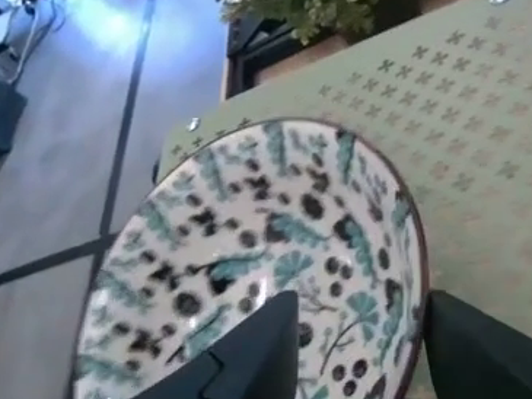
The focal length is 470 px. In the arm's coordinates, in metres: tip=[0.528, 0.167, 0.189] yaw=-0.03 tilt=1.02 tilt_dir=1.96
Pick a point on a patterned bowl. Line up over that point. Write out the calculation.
Patterned bowl: pixel (280, 213)
Going straight down, the gripper lands at: (447, 367)
Offset right in the picture ≈ -0.041 m
Offset up in the picture ≈ 0.053 m
Picture right, in the arm's axes = (cos(yaw), sin(yaw)) = (cos(-0.03), sin(-0.03)) = (1.000, -0.030)
Picture up, in the arm's axes = (-sin(yaw), cos(yaw)) = (0.030, 1.000)
Move = offset right · picture right + offset up · picture up = -0.041 · (1.000, -0.030) + 0.053 · (0.030, 1.000) = (-0.039, 0.054) m
Goal = tip + move = (0.528, 0.167) + (-0.039, 0.054) = (0.489, 0.221) m
Length of the move = √((-0.039)² + 0.054²) = 0.067 m
Lined up already (within 0.02 m)? 0.067 ≥ 0.02, so no
